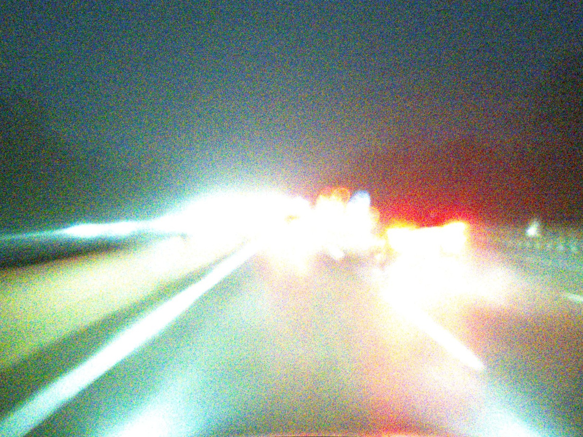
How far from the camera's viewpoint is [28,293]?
22.8 feet

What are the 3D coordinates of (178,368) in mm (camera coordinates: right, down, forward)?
(-1162, 1477, 6121)

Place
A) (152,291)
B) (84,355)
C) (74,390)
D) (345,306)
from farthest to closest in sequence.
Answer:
1. (152,291)
2. (345,306)
3. (84,355)
4. (74,390)

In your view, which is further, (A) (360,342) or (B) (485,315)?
(B) (485,315)

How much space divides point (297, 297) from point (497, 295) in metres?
4.10

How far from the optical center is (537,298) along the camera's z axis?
10.8 m

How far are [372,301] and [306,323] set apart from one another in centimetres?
288

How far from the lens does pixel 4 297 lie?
6.42 metres

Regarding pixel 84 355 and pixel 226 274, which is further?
pixel 226 274

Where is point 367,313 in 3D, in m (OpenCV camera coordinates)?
(1.24, 1.48, 9.57)

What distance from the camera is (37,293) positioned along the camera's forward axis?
7.21 m

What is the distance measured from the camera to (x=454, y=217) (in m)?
13.0

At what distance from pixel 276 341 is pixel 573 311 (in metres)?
5.63

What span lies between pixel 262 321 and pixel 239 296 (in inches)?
103

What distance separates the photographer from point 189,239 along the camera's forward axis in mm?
17795

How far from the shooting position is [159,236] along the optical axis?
49.1ft

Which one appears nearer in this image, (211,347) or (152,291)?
(211,347)

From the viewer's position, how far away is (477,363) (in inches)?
254

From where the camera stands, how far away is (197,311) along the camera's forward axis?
9759mm

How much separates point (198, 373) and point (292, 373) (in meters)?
0.96

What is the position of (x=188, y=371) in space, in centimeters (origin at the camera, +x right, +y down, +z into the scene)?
(-103, 147, 595)

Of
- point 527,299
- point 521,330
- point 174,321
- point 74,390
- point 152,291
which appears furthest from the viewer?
point 152,291

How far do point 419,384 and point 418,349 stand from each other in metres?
1.53
